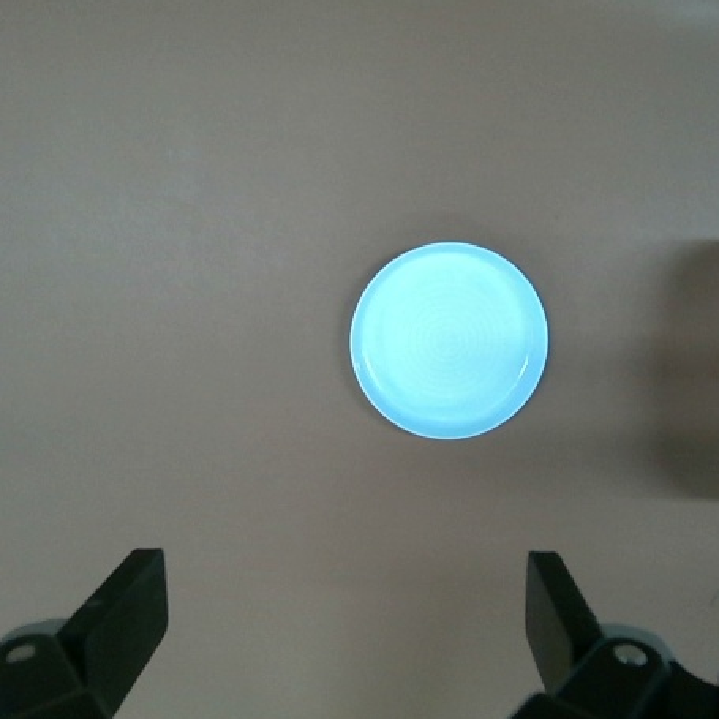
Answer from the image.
the blue plate at 451,323 - width (cm) = 19
depth to the blue plate at 451,323 (cm) = 59
